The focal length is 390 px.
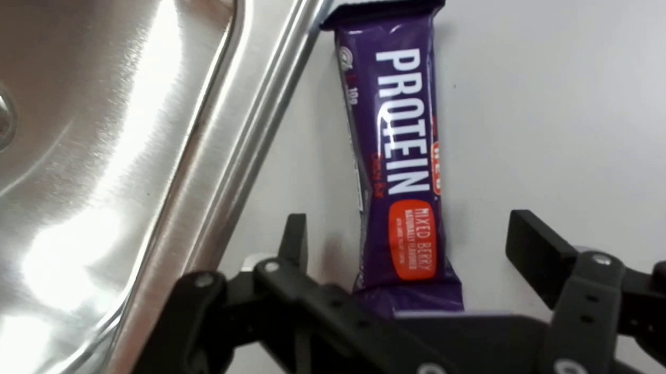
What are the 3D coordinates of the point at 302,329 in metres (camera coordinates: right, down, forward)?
(-0.007, 0.035, 0.096)

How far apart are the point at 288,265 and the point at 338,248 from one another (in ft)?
0.263

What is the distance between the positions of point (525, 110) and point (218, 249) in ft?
0.515

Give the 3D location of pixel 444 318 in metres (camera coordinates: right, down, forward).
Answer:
(0.027, 0.032, 0.094)

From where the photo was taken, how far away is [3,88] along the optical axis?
297 mm

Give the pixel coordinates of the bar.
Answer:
(400, 130)

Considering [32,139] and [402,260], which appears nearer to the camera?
[402,260]

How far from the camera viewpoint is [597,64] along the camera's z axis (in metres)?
0.164

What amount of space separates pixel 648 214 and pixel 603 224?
0.063 feet

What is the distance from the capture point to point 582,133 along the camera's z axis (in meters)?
0.171

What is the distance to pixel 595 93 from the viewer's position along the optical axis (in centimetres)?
16.7

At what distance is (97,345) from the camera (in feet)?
1.022

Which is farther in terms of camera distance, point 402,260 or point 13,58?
point 13,58

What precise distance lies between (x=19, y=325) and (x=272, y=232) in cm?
29.5

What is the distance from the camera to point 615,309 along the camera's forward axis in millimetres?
87

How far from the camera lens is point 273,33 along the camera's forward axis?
167mm

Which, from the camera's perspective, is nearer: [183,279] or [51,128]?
[183,279]

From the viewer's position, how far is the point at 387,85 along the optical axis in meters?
0.153
